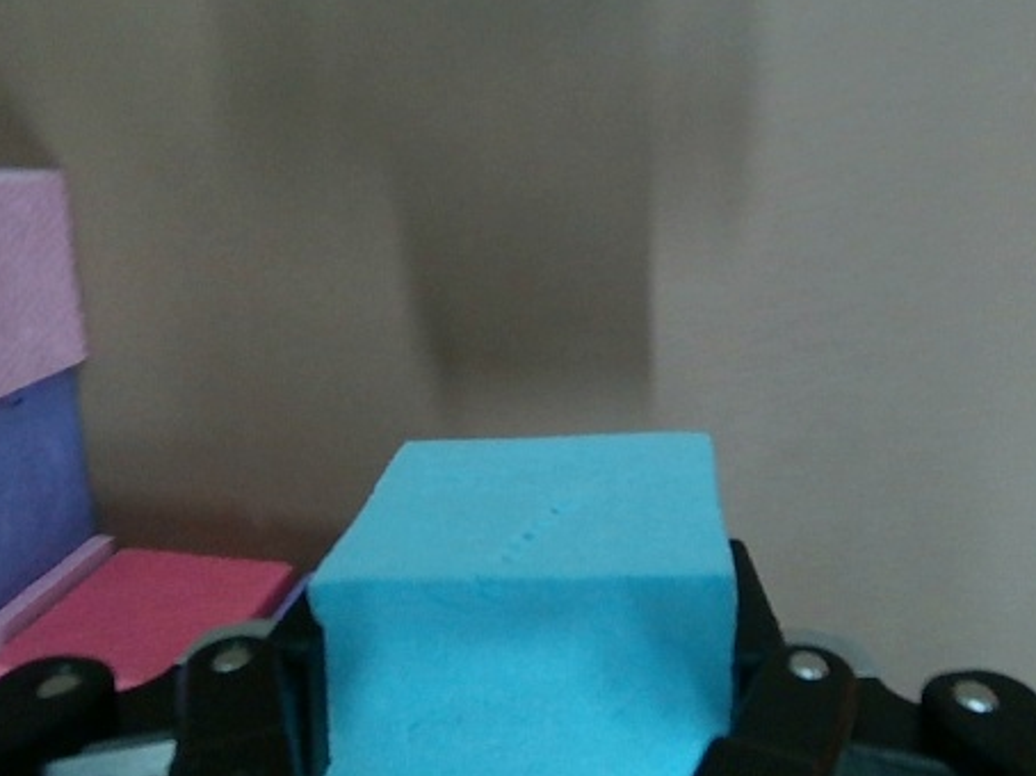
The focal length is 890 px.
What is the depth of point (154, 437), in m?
0.278
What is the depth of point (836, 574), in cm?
26.9
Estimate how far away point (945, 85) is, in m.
0.238
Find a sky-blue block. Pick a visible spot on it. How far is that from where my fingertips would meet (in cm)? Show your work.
Where the fingertips would meet: pixel (545, 609), depth ≈ 16.4 cm
Sky-blue block: pixel (525, 601), depth ≈ 11.8 cm
Forward = object depth − fingertip depth = 11.8 − 16.4 = -4.6 cm
Right of the fingertips ≈ 0.0 cm
Down from the fingertips ≈ -1.8 cm
Total distance = √(forward² + right² + down²) = √((-4.6)² + 0.0² + (-1.8)²) = 4.9 cm
